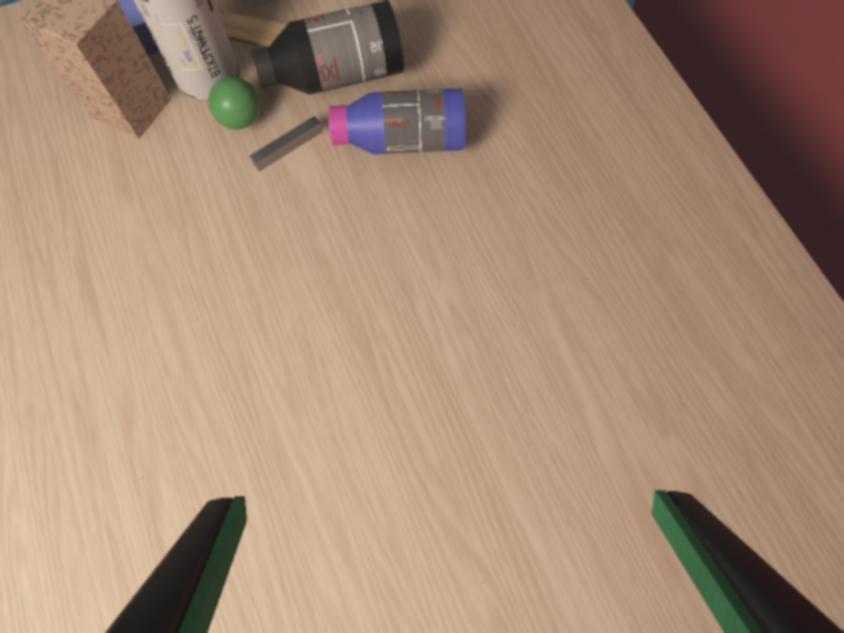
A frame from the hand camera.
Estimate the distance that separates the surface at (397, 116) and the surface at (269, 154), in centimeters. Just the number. 10.7
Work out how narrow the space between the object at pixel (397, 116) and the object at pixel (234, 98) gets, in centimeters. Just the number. 5.9
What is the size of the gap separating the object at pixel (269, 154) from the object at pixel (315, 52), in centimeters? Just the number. 1.9
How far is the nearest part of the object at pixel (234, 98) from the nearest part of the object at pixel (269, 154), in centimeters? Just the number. 2.3
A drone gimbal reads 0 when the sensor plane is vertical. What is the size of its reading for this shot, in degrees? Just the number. 69
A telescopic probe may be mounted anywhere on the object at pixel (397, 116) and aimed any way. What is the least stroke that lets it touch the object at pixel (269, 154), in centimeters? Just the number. 1.0
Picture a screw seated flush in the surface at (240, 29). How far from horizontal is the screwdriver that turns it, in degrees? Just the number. 90
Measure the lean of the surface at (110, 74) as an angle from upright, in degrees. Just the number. 0
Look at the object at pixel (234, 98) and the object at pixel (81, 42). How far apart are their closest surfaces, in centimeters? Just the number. 4.4
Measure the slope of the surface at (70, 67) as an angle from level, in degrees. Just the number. 90
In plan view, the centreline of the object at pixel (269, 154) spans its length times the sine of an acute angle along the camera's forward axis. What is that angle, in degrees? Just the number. 38
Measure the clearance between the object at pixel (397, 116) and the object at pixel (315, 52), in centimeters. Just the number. 2.3
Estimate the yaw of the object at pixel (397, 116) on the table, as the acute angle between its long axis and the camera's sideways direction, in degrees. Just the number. 3
